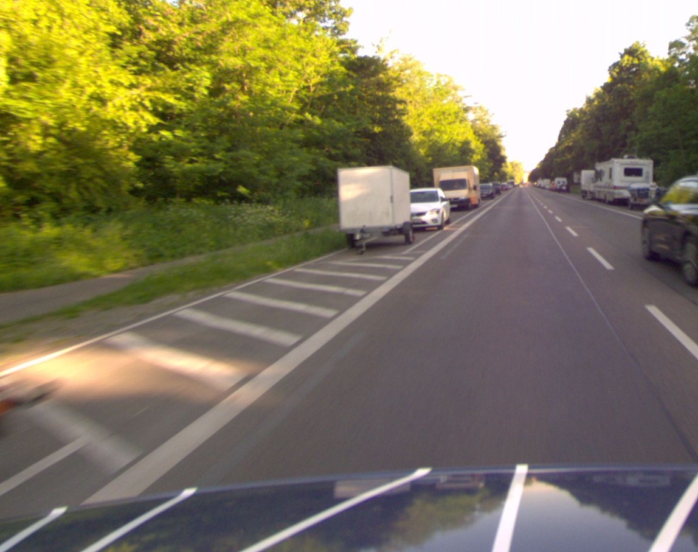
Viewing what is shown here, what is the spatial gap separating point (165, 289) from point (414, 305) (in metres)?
4.81

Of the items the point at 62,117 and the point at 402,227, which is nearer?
the point at 402,227

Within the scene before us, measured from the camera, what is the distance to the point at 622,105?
195 feet

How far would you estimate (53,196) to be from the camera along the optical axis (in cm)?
1792

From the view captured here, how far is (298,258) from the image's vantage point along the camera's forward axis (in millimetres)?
13749

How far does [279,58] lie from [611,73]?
167 feet

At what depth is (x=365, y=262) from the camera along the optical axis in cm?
1335

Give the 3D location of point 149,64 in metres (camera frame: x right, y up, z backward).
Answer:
(-9.49, 10.86, -31.24)

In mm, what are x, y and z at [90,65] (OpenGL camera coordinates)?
(-8286, 7289, -21542)

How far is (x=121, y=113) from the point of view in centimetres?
2057

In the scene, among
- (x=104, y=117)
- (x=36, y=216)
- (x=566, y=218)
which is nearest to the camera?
(x=36, y=216)

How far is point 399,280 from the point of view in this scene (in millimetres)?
10310

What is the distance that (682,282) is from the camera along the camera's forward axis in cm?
757

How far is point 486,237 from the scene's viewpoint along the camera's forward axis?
54.3 feet

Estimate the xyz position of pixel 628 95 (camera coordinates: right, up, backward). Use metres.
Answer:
(33.12, 21.10, -58.30)

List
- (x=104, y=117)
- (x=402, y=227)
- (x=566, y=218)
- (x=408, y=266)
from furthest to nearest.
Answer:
(x=566, y=218), (x=104, y=117), (x=402, y=227), (x=408, y=266)

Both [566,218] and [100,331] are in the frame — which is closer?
[100,331]

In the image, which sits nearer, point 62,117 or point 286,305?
point 286,305

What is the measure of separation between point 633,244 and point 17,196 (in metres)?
16.1

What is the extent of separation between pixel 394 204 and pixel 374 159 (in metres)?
26.3

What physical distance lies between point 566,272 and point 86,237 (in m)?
11.0

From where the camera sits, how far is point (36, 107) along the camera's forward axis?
16.8 m

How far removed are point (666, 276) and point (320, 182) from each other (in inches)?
1148
